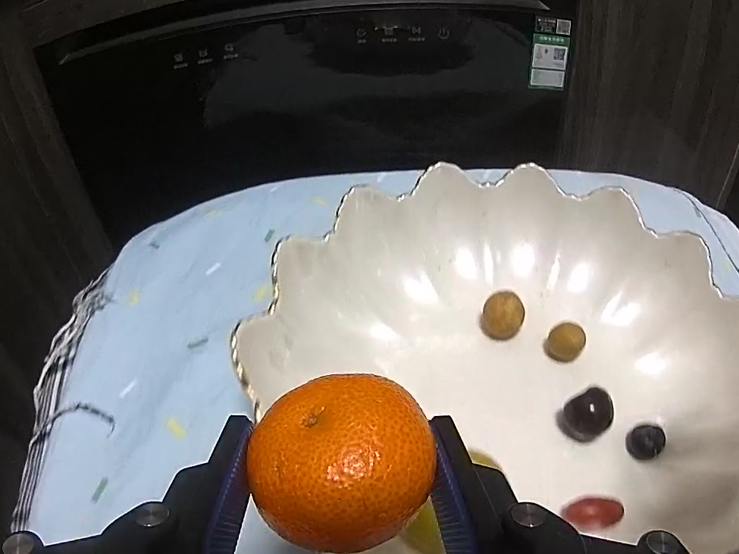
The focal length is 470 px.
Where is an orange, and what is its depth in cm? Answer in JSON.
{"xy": [342, 458], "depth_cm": 9.0}
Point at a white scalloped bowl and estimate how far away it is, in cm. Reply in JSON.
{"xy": [388, 297], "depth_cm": 27.4}
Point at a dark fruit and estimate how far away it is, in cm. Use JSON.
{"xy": [586, 417], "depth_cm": 20.6}
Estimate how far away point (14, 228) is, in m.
0.424
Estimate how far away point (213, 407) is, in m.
0.254
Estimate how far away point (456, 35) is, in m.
0.397
